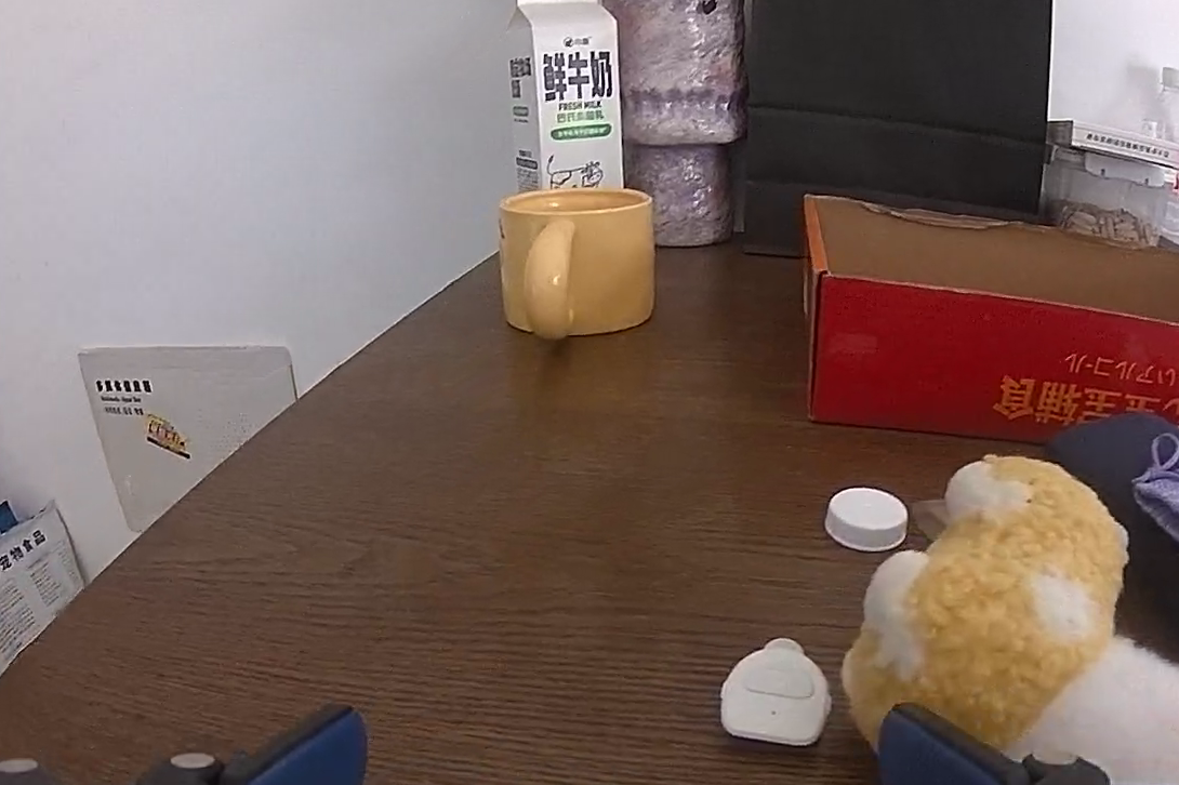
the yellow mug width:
3.6 in
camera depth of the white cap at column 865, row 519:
10.9 in
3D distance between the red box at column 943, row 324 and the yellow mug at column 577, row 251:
8.4 in
